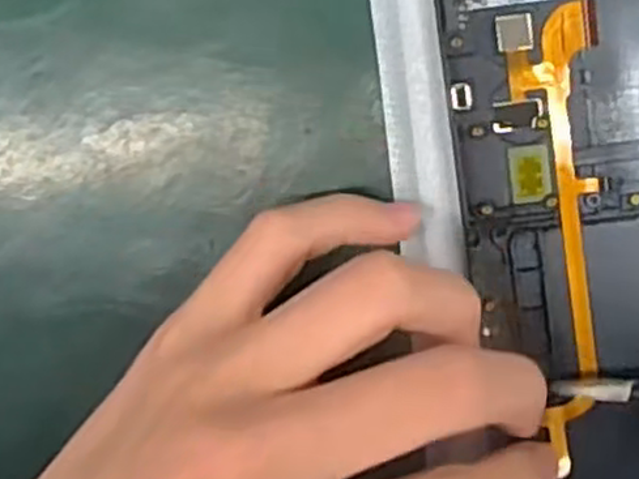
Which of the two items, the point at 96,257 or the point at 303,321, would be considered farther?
the point at 96,257

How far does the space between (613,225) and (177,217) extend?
4.63 inches

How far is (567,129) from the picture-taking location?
229 millimetres

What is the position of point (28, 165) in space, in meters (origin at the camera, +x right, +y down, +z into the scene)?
(-0.078, -0.020, 0.257)

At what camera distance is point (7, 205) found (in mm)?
259

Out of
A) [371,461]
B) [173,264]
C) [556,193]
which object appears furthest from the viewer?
[173,264]

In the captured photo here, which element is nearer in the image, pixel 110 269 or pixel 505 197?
pixel 505 197

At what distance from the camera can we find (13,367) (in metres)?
0.27

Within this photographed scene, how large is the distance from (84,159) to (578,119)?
0.13 meters

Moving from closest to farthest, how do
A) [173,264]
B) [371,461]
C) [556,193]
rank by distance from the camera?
[371,461], [556,193], [173,264]

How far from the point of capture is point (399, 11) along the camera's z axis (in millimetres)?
233

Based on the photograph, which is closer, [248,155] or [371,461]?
[371,461]

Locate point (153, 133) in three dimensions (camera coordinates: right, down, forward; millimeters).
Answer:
(-44, -29, 250)

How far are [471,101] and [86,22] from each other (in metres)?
0.11

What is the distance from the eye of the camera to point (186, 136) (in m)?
0.25

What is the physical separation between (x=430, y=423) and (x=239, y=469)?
4.1 cm

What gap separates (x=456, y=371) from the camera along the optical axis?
19.5 cm

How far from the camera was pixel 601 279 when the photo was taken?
0.24m

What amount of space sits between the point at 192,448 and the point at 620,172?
12.6 centimetres

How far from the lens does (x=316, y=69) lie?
0.24 meters

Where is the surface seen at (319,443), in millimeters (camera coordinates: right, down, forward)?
(0, 42, 191)

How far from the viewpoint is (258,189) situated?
0.809 ft

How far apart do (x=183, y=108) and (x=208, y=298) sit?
57 mm
